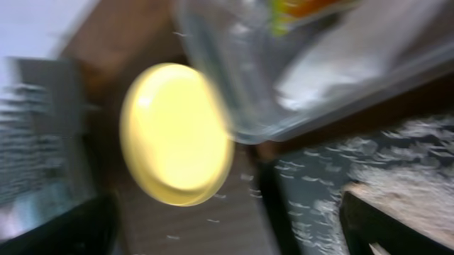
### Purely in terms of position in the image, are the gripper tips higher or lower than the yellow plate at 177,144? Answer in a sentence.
The gripper tips are lower in the image.

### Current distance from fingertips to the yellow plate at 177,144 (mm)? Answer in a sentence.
Distance from the claw tips to the yellow plate at 177,144 is estimated at 238 millimeters.

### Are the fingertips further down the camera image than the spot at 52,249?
No.

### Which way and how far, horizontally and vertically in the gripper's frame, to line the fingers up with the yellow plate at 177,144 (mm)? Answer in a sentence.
The alignment correction needed for the yellow plate at 177,144 in gripper coordinates is 68 millimeters to the left and 86 millimeters down.

